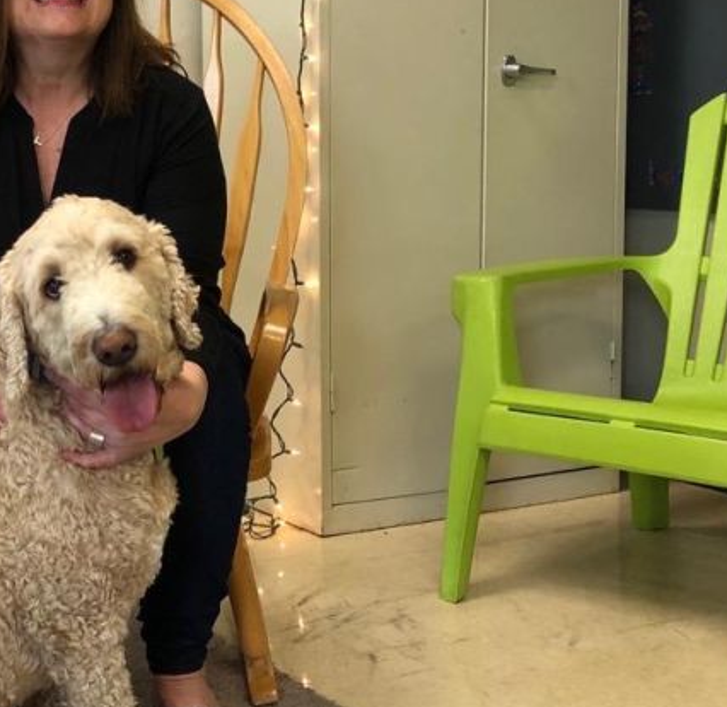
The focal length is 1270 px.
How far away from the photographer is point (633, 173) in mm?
3212

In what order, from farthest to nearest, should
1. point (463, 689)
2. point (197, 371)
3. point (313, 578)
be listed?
point (313, 578) > point (463, 689) > point (197, 371)

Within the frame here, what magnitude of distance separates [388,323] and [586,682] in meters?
0.98

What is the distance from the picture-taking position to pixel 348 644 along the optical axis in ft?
7.21

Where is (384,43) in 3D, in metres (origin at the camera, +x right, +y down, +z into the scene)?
(0.04, -0.66, 2.69)

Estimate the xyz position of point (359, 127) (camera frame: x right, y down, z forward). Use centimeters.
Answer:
(-1, -48, 269)

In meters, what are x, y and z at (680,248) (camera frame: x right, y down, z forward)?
(0.65, -0.22, 2.69)

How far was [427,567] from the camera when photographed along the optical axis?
2597mm

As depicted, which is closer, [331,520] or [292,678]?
[292,678]

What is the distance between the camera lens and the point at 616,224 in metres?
3.05

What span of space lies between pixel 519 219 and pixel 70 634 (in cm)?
172

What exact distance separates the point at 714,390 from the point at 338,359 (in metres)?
0.76

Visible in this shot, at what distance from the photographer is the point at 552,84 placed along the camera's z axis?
9.49ft

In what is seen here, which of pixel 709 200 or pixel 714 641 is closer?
pixel 714 641

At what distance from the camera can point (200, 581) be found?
1771mm

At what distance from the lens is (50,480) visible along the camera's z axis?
56.9 inches

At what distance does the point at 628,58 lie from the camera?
3.12 m

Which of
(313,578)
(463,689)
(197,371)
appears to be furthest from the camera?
(313,578)

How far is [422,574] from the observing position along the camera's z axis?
256cm

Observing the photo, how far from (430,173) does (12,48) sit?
1.20 metres

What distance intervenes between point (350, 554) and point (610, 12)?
1.36 metres

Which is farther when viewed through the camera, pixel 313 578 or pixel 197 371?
pixel 313 578

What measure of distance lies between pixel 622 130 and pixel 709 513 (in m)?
0.91
